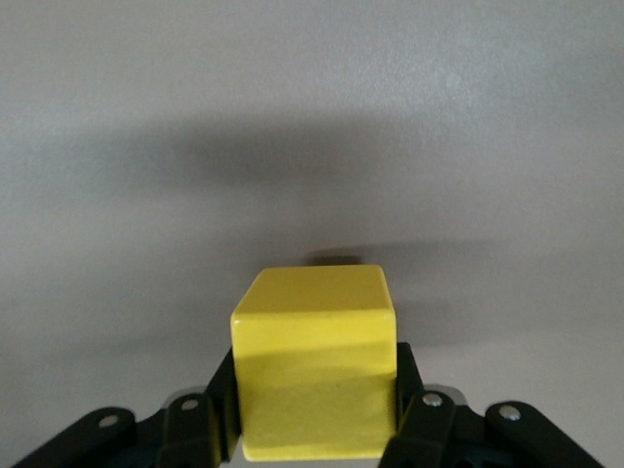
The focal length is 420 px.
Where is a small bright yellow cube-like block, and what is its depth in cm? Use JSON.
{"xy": [314, 328], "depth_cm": 12.2}
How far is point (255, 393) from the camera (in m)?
0.13
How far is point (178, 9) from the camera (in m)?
0.16
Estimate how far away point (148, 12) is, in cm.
16.2
